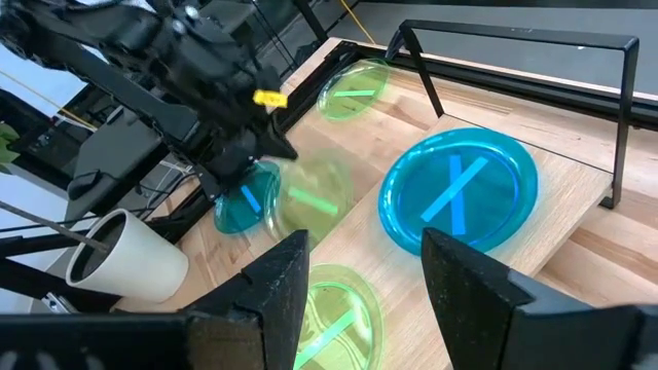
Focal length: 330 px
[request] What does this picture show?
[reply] A robot's gripper is over a wooden tabletop with translucent blue and green plates marked with strips of tape, near a white pot and another black robot arm.
[request] How far does the camera sit from the white pot @ x=129, y=268 in centimetres? Format: JSON
[reply] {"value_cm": 50.1}
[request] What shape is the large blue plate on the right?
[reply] The large blue plate is round.
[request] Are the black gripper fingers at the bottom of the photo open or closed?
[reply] The gripper fingers are open.
